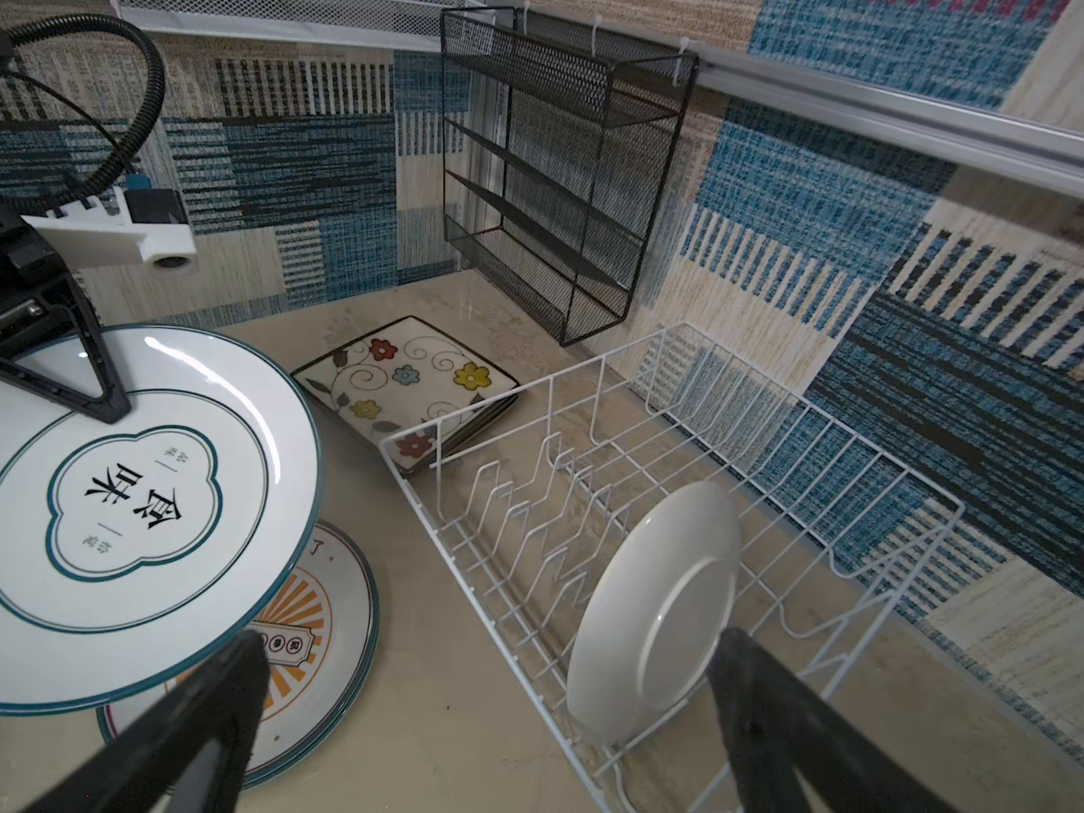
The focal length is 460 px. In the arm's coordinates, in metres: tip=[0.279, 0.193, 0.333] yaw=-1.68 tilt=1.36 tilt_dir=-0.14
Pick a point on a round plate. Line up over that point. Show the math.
Round plate: at (66, 549)
Spot straight below the gripper: below the picture
Error right in the picture ≈ -0.209 m
Error up in the picture ≈ 0.100 m
Picture right, in the arm's axes = (cos(yaw), sin(yaw)) = (cos(-1.68), sin(-1.68)) = (-0.109, -0.994)
Picture up, in the arm's axes = (-sin(yaw), cos(yaw)) = (0.994, -0.109)
Move = error right × picture right + error up × picture up = -0.209 × (-0.109, -0.994) + 0.100 × (0.994, -0.109) = (0.122, 0.197) m
Target = tip + move = (0.279, 0.193) + (0.122, 0.197) = (0.401, 0.390) m
Length of the move = √(0.122² + 0.197²) = 0.232 m
Lined up before the move (within 0.02 m)? 0.232 ≥ 0.02, so no
